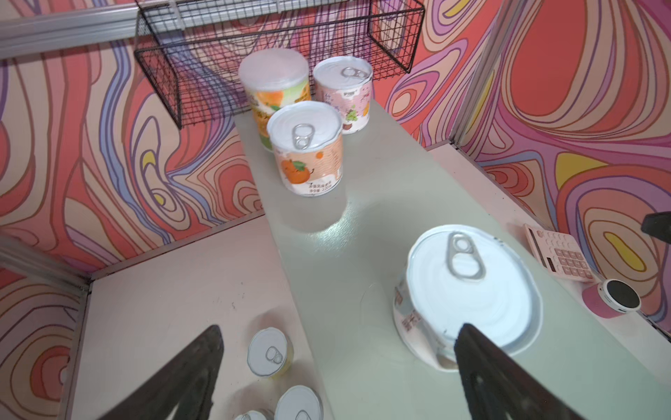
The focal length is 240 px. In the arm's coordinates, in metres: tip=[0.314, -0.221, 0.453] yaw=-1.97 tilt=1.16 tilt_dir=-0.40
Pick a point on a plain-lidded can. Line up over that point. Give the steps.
Plain-lidded can: at (467, 280)
Spot straight below the gripper: (336, 374)
Gap right in the image: about 0.079 m
Gap up in the image: about 0.036 m
Image right, in the arm's axes = (cos(yaw), sin(yaw)) = (cos(-1.97), sin(-1.97)) = (-0.389, -0.921)
Image up, in the arm's axes = (-sin(yaw), cos(yaw)) = (0.921, -0.389)
Move = gap right * image right + gap up * image up = 0.079 * (-0.389, -0.921) + 0.036 * (0.921, -0.389) = (0.002, -0.087) m
Target = tip + move = (0.314, -0.221) + (0.002, -0.087) = (0.316, -0.308) m
Length of the move = sqrt(0.002^2 + (-0.087)^2) = 0.087 m
Lined up already (within 0.02 m)? 0.087 >= 0.02, so no
